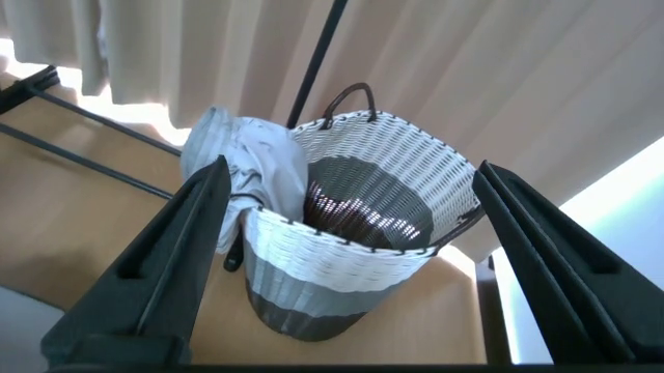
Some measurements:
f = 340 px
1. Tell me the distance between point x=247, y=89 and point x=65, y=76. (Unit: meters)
Best guess: 0.618 meters.
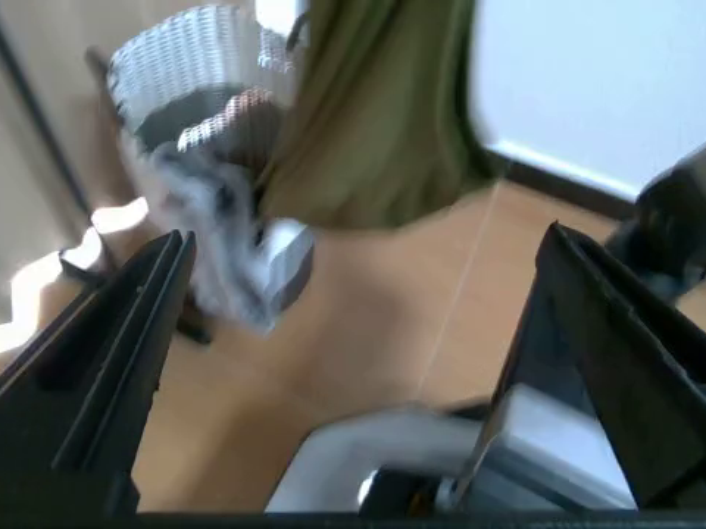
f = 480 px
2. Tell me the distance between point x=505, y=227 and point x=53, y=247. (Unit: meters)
Best guess: 1.051 meters.
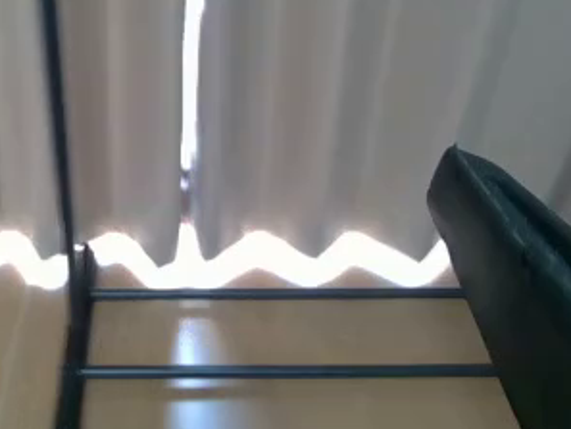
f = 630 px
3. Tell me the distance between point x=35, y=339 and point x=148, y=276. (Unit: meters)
Best guess: 0.228 meters.
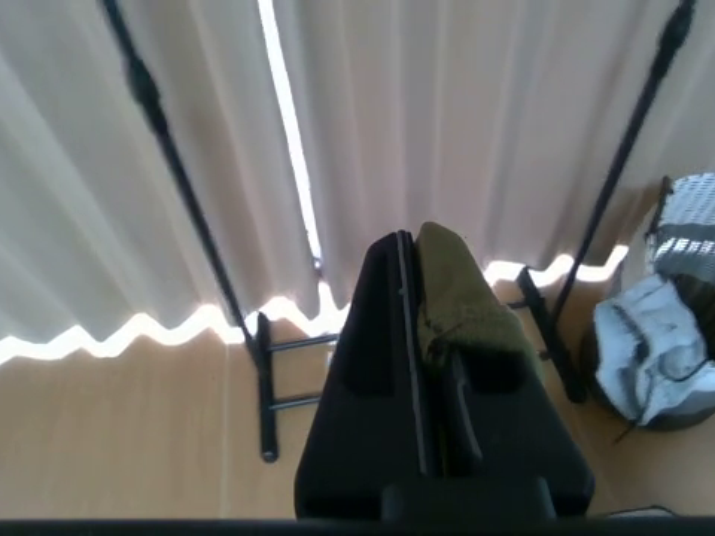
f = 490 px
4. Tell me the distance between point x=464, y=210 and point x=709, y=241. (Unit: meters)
Best guess: 0.579 meters.
